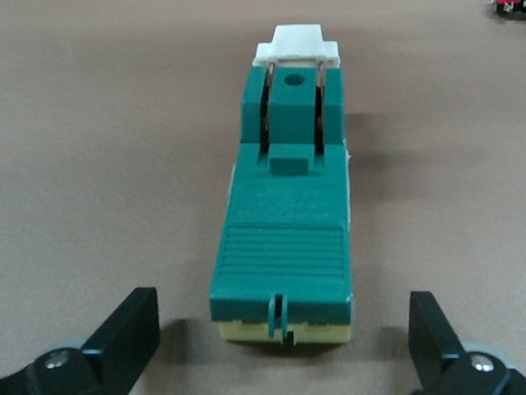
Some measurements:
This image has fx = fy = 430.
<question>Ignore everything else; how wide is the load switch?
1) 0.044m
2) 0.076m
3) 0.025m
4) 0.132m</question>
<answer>1)</answer>
